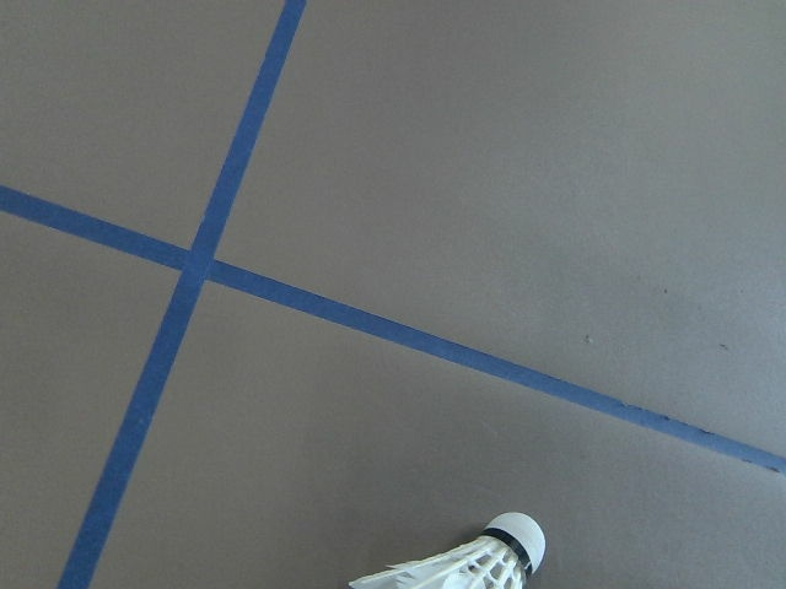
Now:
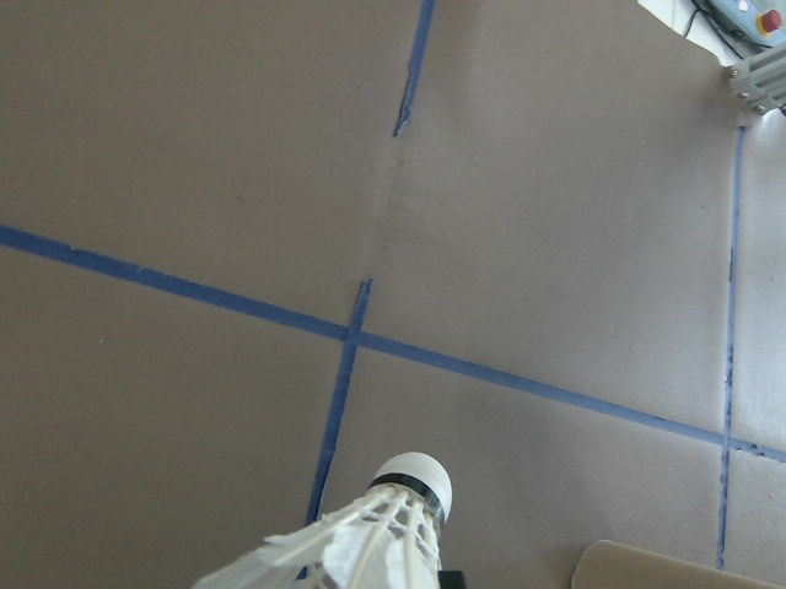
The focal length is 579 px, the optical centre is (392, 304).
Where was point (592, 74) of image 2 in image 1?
out of view
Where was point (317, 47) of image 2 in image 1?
[753, 193]
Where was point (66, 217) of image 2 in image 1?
[616, 371]
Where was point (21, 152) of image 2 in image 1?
[580, 312]
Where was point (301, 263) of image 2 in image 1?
[777, 404]
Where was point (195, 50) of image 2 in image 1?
[675, 206]
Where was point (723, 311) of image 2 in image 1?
out of view
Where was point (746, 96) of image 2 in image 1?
out of view
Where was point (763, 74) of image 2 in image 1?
out of view
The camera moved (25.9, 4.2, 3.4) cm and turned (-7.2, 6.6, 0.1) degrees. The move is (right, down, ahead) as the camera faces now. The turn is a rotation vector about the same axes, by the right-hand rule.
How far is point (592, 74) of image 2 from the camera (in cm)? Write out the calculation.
In image 1: out of view, so can't triangulate
Depth by eye ~ 52.1 cm
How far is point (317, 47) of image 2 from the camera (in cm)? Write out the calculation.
In image 1: (753, 193)
Lens distortion: small
Corrected for the turn = (753, 193) rotated by (7.2, -6.6, -0.1) degrees = (675, 124)
Parallax in x = 675 - 317 = 358 px
Pixels from centre = 675 - 392 = 283 px
Depth = (focal length * move right - pixels from centre * move ahead) / parallax = (579 * 25.9 - 283 * 3.4) / 358 = (14996.1 - 962.2) / 358 = 14033.9 / 358 = 39.2 cm
